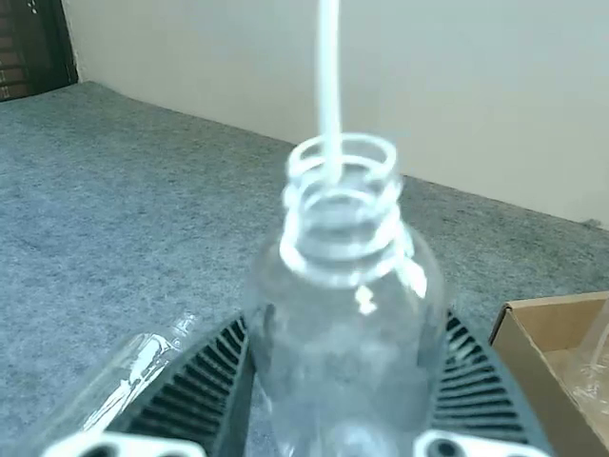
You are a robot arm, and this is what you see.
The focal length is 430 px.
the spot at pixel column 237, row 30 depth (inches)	20
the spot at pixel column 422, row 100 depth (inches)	17
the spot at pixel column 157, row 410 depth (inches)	3
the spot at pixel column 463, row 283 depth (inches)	13
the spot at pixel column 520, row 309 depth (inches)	9
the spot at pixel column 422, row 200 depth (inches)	17
